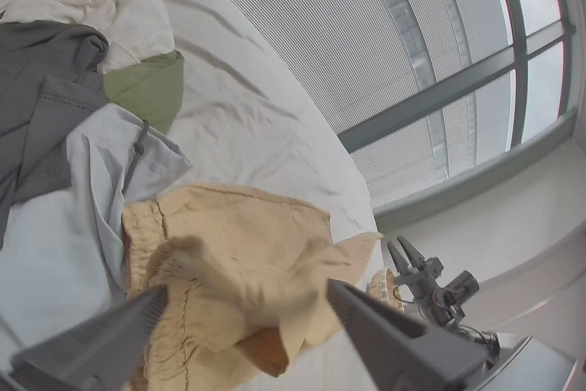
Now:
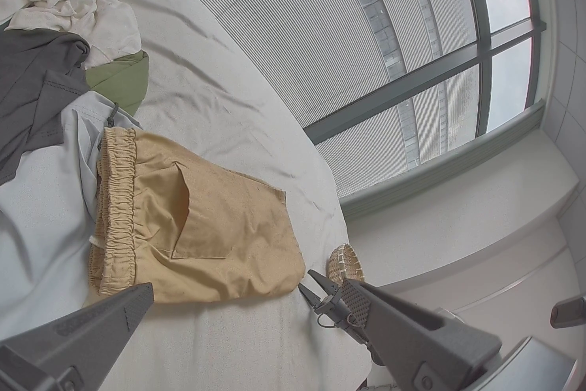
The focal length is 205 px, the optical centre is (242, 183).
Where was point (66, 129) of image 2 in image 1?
[74, 166]
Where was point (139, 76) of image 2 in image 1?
[173, 82]
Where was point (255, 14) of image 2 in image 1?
[289, 15]
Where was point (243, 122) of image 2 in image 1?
[287, 134]
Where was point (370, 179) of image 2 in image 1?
[404, 189]
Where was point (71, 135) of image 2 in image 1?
[81, 175]
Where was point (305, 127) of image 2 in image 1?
[339, 135]
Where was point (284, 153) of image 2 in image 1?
[326, 168]
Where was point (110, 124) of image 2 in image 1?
[138, 152]
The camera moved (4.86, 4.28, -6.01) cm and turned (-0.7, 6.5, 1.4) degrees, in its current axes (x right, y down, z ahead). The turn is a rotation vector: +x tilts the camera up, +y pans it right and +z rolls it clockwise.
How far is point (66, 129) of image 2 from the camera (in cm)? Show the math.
In image 1: (74, 166)
Lens distortion: too large to triangulate
Depth ~ 15.9 cm
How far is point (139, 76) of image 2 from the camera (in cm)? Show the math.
In image 1: (173, 82)
Lens distortion: too large to triangulate
Depth ~ 28.4 cm
